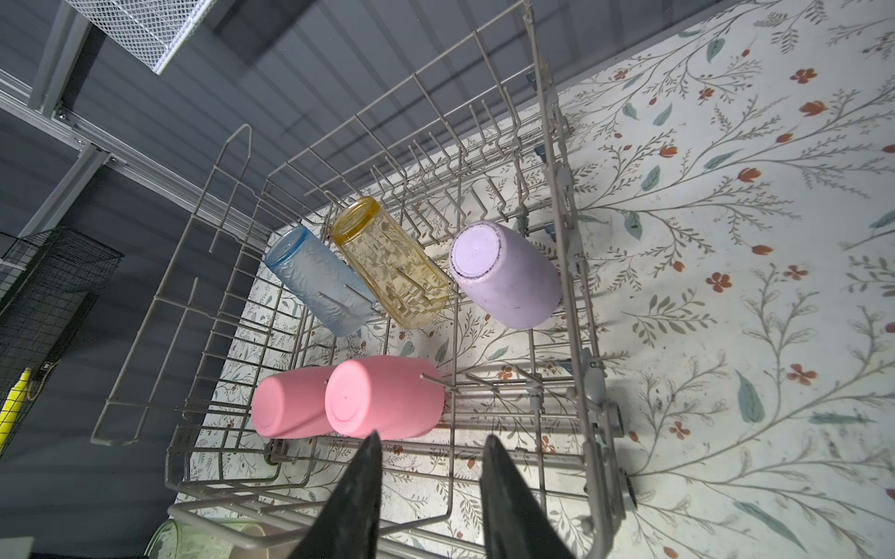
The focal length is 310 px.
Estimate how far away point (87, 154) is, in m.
0.650
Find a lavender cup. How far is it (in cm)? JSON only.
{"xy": [501, 270], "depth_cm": 23.8}
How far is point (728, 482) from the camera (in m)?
0.225
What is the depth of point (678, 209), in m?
0.316
